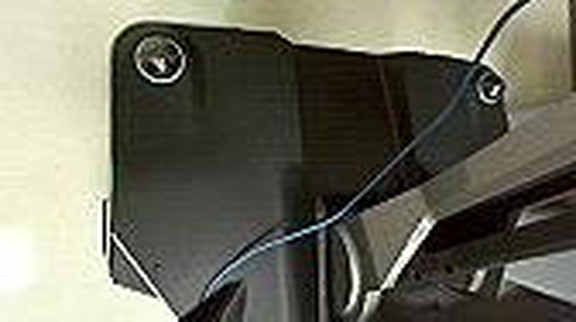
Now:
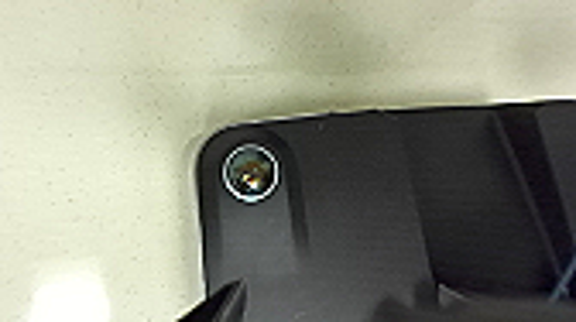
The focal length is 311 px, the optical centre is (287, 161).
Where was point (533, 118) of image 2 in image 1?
[401, 64]
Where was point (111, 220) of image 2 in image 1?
[34, 127]
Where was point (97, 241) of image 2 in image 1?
[18, 145]
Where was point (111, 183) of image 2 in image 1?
[36, 92]
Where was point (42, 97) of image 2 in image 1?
out of view
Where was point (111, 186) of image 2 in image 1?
[36, 95]
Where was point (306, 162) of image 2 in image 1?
[212, 64]
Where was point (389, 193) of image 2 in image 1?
[278, 100]
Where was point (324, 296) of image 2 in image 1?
[214, 168]
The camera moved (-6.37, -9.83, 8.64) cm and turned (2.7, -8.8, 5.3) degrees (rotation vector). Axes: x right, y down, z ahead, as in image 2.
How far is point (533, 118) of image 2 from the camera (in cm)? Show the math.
In image 1: (401, 64)
Lens distortion: small
With the camera's turn undone = (401, 64) rotated by (-2.7, 8.8, -5.3) degrees = (447, 61)
Shift in x = 447 − 533 = -86 px
Pixels from centre = 447 − 287 = 160 px
Depth = (focal length × move right − pixels from centre × move ahead) / shift = (311 × (-6.37) − 160 × 8.64) / (-86) = (-1981.07 − 1382.4) / (-86) = -3363.47 / (-86) = 39.1 cm
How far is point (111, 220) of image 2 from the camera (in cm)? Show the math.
In image 1: (34, 127)
Lens distortion: small
With the camera's turn undone = (34, 127) rotated by (-2.7, 8.8, -5.3) degrees = (104, 163)
Shift in y = 163 − 220 = -57 px
Pixels from centre = 163 − 161 = 2 px
Depth = (focal length × move down − pixels from centre × move ahead) / shift = (311 × (-9.83) − 2 × 8.64) / (-57) = (-3057.13 − 17.28) / (-57) = -3074.41 / (-57) = 53.9 cm
